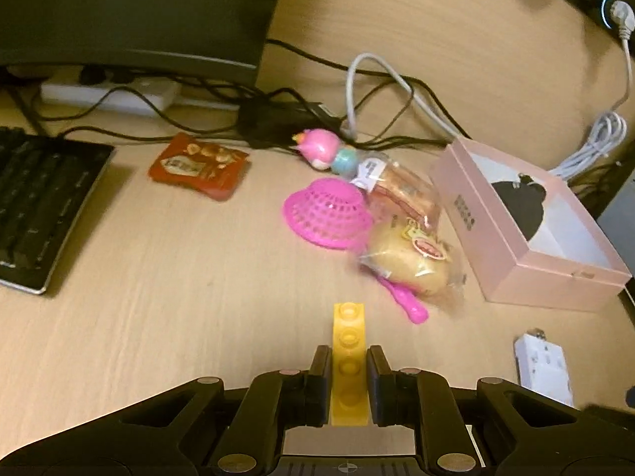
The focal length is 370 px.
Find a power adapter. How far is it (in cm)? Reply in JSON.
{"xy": [266, 123], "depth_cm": 35.7}
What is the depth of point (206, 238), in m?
0.266
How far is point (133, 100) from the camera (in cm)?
33.6
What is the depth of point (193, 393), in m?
0.082
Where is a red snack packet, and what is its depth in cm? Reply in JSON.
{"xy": [210, 169], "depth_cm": 30.0}
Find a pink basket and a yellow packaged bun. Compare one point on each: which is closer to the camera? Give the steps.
Pink basket: pixel (329, 213), depth ~ 29.5 cm
Yellow packaged bun: pixel (410, 256), depth ~ 26.6 cm
Depths: 26.6 < 29.5
Answer: yellow packaged bun
